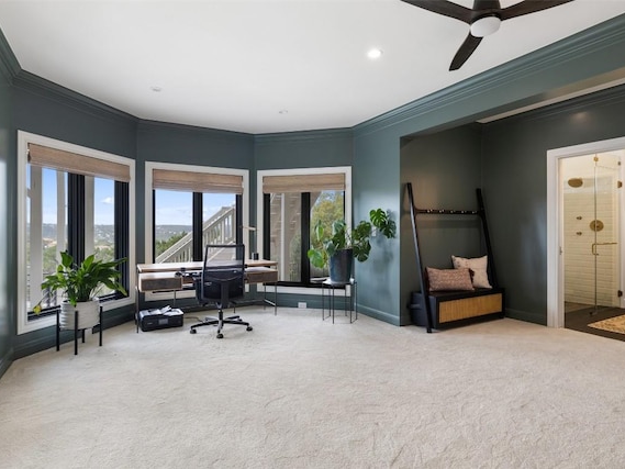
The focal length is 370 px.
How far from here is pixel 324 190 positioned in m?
5.25

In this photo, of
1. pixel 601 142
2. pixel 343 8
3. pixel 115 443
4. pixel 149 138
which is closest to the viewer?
pixel 115 443

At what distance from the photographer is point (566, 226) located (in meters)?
5.80

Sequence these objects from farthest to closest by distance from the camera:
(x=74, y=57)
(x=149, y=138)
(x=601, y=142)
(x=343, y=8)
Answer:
(x=149, y=138), (x=601, y=142), (x=74, y=57), (x=343, y=8)

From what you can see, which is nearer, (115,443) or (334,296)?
(115,443)

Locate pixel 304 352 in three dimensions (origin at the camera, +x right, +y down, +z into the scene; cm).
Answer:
(-7, 111, 348)

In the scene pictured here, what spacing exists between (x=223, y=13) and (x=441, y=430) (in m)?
2.91

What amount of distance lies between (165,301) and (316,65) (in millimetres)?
3504

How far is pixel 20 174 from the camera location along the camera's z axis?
3236 mm

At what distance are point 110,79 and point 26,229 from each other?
1596mm

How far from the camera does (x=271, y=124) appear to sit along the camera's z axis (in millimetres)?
4939

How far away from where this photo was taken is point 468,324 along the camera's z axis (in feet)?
14.6

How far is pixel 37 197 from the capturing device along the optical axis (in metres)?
3.70

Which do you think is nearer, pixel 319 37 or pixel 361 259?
pixel 319 37

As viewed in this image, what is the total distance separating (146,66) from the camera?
125 inches

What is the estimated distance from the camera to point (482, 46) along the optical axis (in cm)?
286

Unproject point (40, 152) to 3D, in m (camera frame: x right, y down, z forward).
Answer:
(-2.58, -0.78, 3.44)

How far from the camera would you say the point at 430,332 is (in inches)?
164

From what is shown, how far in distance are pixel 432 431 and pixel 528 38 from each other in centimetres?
280

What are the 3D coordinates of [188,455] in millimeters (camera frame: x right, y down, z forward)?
(-640, 1138, 1884)

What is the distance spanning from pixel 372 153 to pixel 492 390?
10.3 ft

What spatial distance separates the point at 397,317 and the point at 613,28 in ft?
10.6

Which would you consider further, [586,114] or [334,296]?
[334,296]
